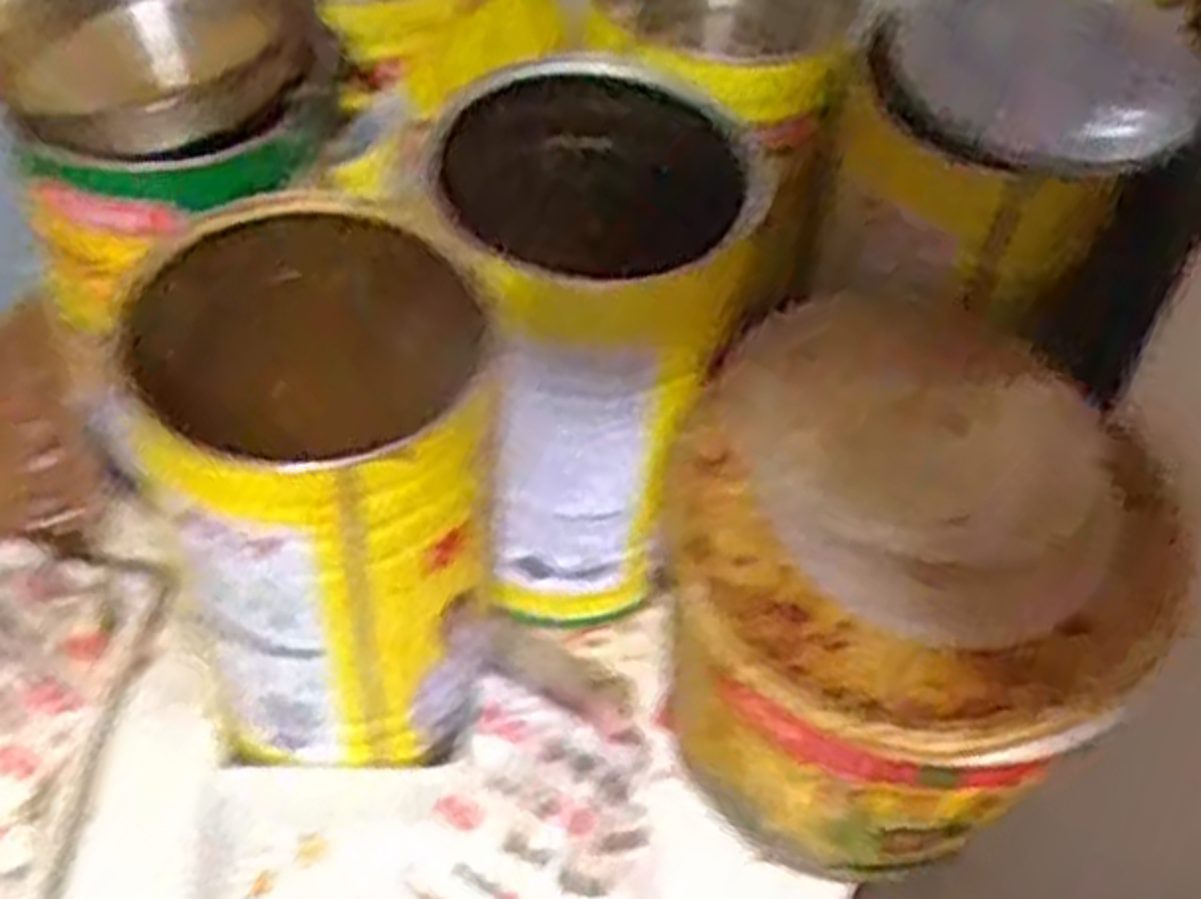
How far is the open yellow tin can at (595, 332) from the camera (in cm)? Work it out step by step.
Edge pixels: (667, 78), (495, 604)
Real size ~ 23.5 cm
Size in pixels = sqrt((667 - 495)**2 + (604 - 78)**2) = 553 px
Focal length ~ 1450 px
Depth = focal length * real size / size in pixels = 1450 * 23.5 / 553 = 61.6 cm
